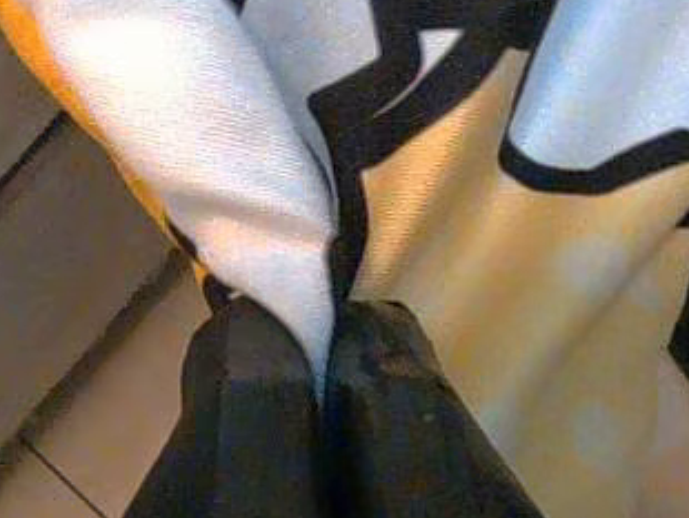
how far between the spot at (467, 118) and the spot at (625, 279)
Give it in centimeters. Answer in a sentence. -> The direct distance between the spot at (467, 118) and the spot at (625, 279) works out to 4 centimeters.
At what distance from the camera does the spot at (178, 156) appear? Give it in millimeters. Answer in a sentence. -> The range from the camera to the spot at (178, 156) is 87 millimeters.
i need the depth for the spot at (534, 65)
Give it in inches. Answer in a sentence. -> Along the camera's viewing axis, the spot at (534, 65) is 5 inches out.
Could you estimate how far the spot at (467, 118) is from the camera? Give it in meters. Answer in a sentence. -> From the viewpoint of this photo, the spot at (467, 118) is 0.11 meters away.
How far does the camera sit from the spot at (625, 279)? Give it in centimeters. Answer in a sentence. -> The spot at (625, 279) sits 13 centimeters from the camera.
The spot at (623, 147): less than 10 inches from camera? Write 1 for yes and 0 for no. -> 1
